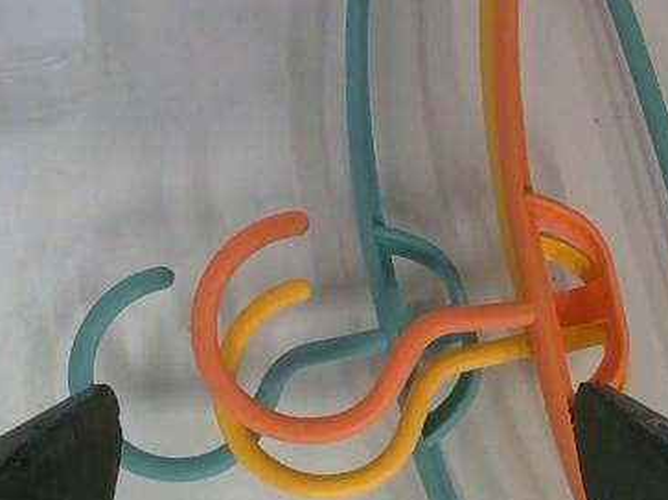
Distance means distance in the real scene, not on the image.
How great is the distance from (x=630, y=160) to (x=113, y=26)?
17.1cm

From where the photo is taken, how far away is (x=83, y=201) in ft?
0.826

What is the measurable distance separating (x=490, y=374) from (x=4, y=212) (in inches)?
6.28

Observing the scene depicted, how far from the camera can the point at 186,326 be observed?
24.3cm

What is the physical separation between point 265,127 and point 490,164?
7.2 centimetres

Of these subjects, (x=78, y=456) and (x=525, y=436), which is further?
(x=525, y=436)

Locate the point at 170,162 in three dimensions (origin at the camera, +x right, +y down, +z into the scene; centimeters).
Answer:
(-5.1, -2.7, 25.4)

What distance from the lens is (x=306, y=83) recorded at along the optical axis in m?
0.257

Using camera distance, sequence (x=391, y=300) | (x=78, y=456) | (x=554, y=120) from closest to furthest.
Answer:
1. (x=78, y=456)
2. (x=391, y=300)
3. (x=554, y=120)

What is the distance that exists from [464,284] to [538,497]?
0.223ft

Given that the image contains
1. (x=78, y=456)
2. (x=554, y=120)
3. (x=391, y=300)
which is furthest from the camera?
(x=554, y=120)

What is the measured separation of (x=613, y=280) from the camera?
0.710 ft

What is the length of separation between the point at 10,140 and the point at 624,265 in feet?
0.648

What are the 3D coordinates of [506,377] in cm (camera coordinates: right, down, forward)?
(5.3, 3.9, 23.7)

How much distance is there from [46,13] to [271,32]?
6.8 centimetres

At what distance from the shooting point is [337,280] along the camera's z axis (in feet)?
0.802

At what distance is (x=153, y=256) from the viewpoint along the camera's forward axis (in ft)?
0.816

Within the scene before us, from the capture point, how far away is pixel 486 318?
0.684 feet

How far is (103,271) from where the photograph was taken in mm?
248

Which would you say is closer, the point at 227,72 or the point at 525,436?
the point at 525,436

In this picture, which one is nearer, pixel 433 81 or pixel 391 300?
pixel 391 300

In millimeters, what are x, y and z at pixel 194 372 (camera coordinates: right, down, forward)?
(-43, 38, 241)

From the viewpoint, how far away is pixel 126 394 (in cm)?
24.0
